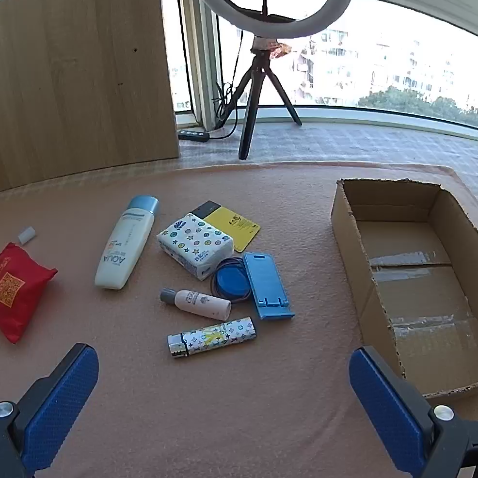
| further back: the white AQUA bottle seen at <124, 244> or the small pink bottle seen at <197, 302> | white AQUA bottle |
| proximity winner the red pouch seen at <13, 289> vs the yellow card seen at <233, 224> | red pouch |
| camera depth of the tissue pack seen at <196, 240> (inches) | 13 |
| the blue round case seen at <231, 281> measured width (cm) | 4 |
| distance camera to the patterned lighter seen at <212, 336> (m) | 0.27 |
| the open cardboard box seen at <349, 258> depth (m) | 0.30 |
